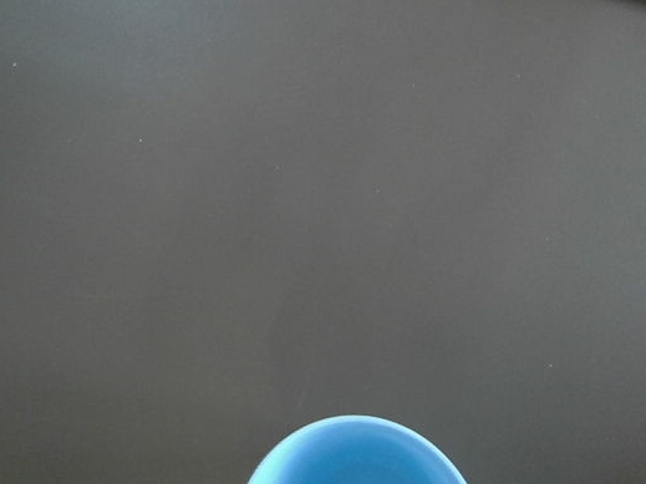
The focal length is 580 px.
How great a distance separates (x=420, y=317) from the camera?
0.920ft

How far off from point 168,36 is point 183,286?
0.539 ft

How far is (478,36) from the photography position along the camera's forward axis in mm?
331

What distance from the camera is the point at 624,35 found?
0.320 m

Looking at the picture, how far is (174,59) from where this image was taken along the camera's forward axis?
34.9cm

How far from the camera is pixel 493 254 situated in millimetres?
287

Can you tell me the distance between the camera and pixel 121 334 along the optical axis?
0.964 feet

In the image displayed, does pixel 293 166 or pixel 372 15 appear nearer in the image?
pixel 293 166

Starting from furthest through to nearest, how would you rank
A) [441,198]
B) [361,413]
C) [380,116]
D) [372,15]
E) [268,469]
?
[372,15]
[380,116]
[441,198]
[361,413]
[268,469]

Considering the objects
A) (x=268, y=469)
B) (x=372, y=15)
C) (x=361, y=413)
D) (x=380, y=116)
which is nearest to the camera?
(x=268, y=469)

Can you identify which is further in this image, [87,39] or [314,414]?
[87,39]

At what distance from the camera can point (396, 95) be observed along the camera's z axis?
32.4 cm

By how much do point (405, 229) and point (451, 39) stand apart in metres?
0.122

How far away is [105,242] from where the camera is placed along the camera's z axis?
313 millimetres

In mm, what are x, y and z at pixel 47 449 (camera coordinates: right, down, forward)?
(-132, 100, 278)

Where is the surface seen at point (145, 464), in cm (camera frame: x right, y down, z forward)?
(-8.3, 10.4, 27.1)

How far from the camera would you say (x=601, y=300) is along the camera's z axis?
27.4 cm

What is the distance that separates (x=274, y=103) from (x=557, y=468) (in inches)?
9.17

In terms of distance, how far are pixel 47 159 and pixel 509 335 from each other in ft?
0.894

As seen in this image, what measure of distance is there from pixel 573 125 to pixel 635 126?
0.031 metres

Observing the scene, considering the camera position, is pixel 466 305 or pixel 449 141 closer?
pixel 466 305

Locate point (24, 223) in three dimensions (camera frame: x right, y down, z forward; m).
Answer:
(-0.168, -0.011, 0.322)

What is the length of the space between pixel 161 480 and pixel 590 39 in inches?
12.71
